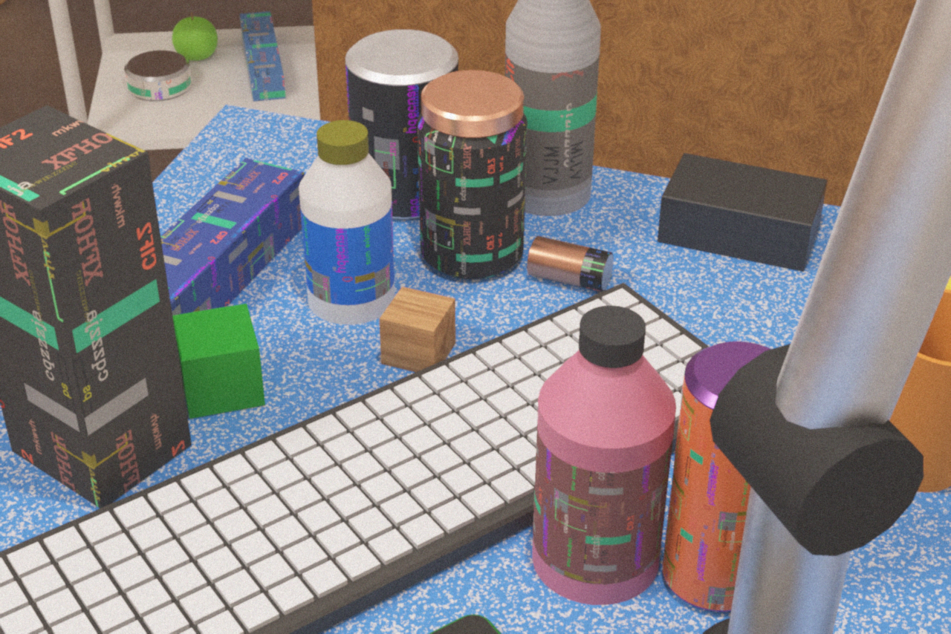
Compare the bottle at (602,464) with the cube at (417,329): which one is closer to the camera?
the bottle
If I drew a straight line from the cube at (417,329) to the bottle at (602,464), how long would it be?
roughly 0.212 m
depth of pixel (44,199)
roughly 0.678 m
